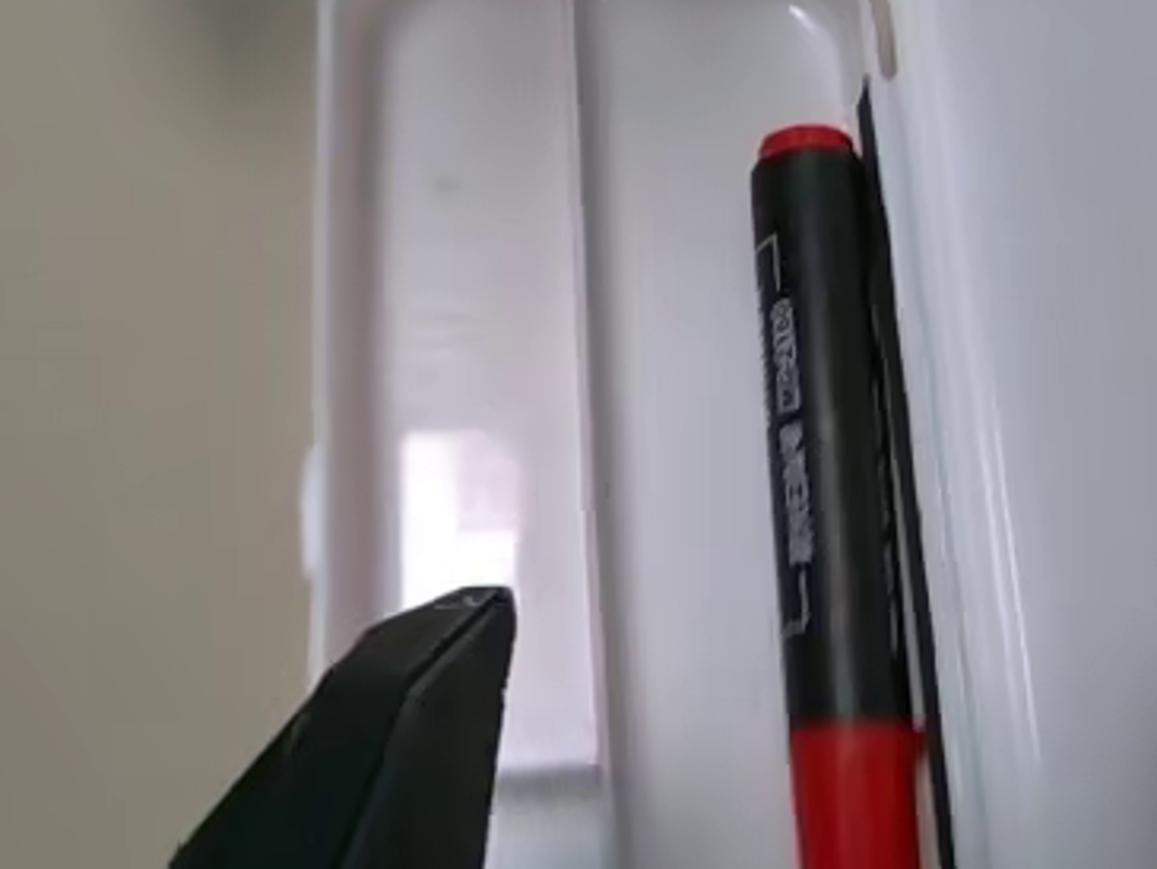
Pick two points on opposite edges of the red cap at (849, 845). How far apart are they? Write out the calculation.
True span: about 1.6 cm
Opposite edges: (800, 845), (917, 845)
Span in pixels = 917 - 800 = 117 px
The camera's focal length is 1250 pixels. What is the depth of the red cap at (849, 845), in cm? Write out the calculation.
Depth = focal length * true span / span in pixels = 1250 * 1.6 / 117 = 17.1 cm
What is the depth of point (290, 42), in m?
0.200
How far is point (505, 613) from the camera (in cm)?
11.9
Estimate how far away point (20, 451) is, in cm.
18.0
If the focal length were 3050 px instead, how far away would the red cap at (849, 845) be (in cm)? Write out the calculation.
Depth = focal length * true span / span in pixels = 3050 * 1.6 / 117 = 41.7 cm
